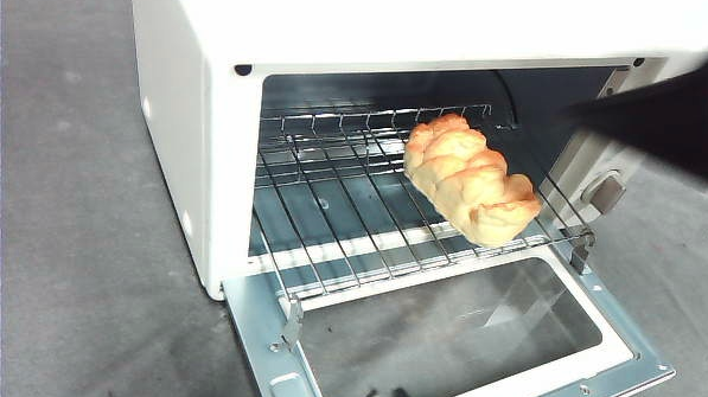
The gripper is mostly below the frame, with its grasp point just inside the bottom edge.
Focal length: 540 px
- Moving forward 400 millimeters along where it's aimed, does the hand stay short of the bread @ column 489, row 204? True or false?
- false
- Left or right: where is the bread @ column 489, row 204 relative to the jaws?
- right
